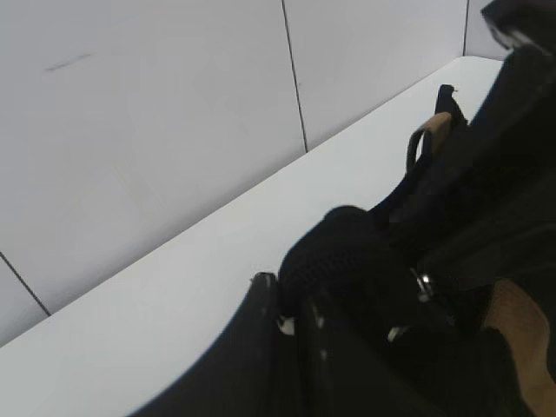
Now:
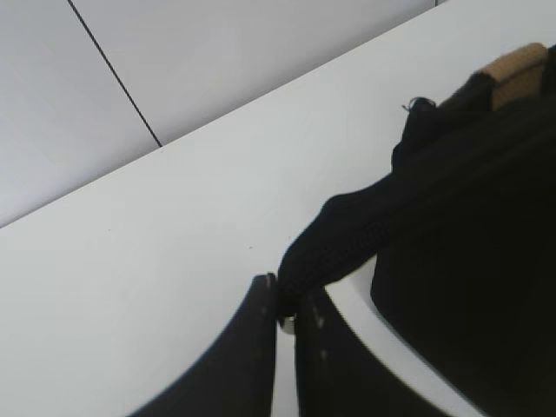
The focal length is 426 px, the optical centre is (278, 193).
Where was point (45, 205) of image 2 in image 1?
out of view
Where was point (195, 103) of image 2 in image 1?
[86, 266]
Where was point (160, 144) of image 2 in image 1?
[48, 313]
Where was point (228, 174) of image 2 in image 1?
[121, 337]
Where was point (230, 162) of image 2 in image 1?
[124, 324]
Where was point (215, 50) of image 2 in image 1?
[105, 214]
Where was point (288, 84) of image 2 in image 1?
[181, 236]
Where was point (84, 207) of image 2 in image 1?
out of view
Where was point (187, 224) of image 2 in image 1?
[76, 403]
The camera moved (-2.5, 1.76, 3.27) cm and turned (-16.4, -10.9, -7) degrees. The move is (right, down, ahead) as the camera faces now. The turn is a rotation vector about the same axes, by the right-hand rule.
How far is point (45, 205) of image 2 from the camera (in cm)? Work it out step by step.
Match in image 1: out of view, so can't triangulate
Estimated depth ~ 46.2 cm
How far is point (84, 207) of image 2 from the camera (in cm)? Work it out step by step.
Match in image 1: out of view, so can't triangulate
Estimated depth ~ 43.1 cm
